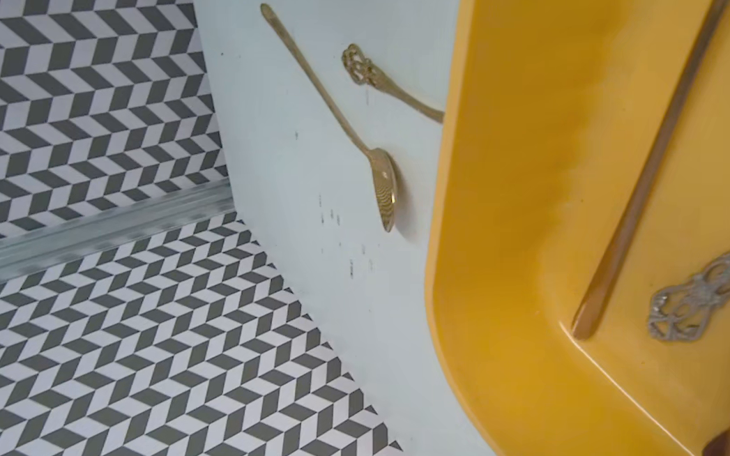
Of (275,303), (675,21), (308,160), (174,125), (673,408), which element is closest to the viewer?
(675,21)

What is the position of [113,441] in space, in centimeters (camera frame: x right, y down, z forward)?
(-24.1, 19.9, 47.0)

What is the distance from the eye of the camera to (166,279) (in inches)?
24.02

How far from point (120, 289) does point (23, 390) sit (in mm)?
135

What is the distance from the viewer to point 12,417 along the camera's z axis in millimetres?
485

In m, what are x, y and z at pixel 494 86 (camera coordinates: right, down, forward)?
(0.041, -0.039, 0.144)

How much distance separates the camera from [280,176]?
0.509 m

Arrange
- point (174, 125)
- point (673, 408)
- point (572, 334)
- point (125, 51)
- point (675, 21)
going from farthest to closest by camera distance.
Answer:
point (174, 125) > point (125, 51) > point (572, 334) > point (673, 408) > point (675, 21)

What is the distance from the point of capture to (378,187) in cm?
32.8

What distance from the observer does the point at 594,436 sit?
16.5 centimetres

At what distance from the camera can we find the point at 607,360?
0.605 feet

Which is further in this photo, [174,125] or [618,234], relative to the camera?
[174,125]

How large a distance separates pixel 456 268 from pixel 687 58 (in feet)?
0.326

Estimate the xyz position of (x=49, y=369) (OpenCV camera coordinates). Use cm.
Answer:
(-32.3, 14.4, 52.3)

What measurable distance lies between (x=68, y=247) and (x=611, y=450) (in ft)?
2.143

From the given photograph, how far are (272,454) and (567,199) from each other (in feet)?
1.305

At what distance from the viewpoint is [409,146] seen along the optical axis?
29.1 centimetres

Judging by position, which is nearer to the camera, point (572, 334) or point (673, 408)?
point (673, 408)

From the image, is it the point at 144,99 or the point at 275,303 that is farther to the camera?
the point at 144,99

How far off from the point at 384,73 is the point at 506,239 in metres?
0.143

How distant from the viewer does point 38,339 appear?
0.547 metres

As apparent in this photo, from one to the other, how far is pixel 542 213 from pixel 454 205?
50 mm

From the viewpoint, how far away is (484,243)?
18.4cm
